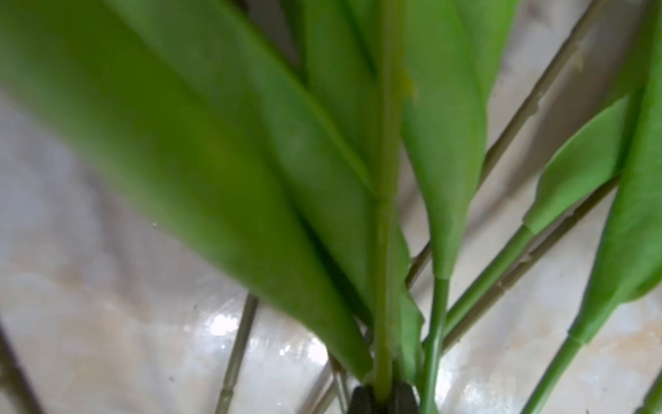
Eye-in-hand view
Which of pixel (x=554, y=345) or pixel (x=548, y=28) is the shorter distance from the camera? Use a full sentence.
Of pixel (x=548, y=28) and pixel (x=554, y=345), the one nearer the lens is pixel (x=548, y=28).
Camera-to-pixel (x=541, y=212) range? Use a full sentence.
Measured from the camera, pixel (x=541, y=212) is 0.095m away.
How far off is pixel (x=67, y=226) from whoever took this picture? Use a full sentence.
Pixel (x=67, y=226) is at a depth of 0.107m.
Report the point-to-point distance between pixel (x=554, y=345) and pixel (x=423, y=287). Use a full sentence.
distance from pixel (x=554, y=345) to pixel (x=423, y=287) is roughly 0.068m
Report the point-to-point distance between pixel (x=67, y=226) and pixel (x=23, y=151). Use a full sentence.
The distance separating pixel (x=67, y=226) and pixel (x=23, y=151) is roughly 0.021m.
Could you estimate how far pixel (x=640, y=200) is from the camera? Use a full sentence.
Measured from the camera, pixel (x=640, y=200) is 0.079m away.
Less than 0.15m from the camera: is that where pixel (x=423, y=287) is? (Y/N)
Y
